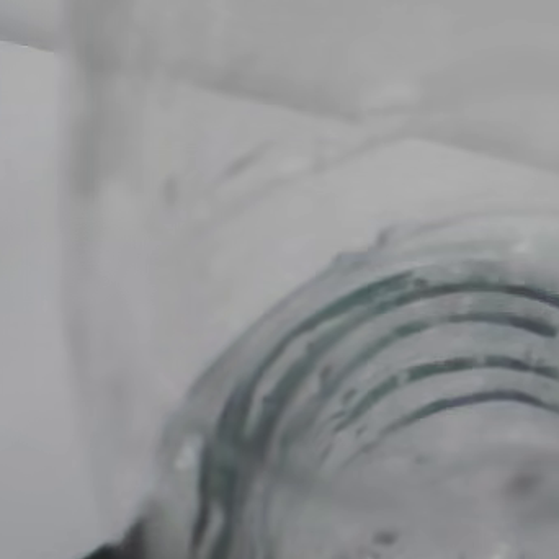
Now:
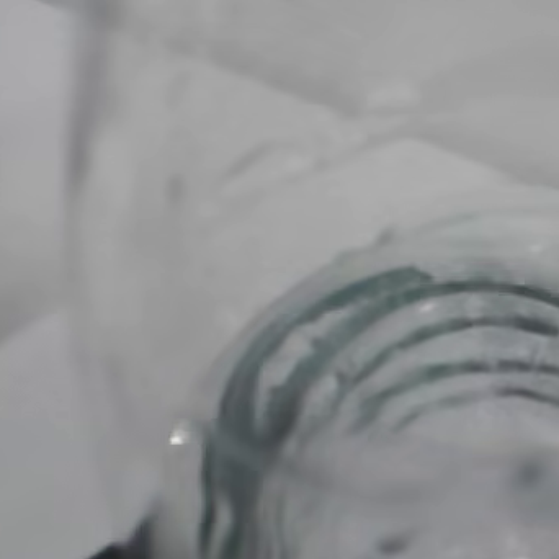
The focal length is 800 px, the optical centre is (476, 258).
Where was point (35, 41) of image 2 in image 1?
out of view
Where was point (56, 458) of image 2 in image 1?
out of view
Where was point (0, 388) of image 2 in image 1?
out of view
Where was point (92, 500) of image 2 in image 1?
out of view
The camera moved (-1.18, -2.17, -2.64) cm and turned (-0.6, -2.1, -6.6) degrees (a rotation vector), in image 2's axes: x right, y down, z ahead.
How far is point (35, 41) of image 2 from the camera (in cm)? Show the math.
Match in image 1: out of view, so can't triangulate
Estimated depth ≈ 54.0 cm
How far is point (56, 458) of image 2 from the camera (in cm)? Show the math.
Match in image 1: out of view, so can't triangulate
Estimated depth ≈ 28.7 cm
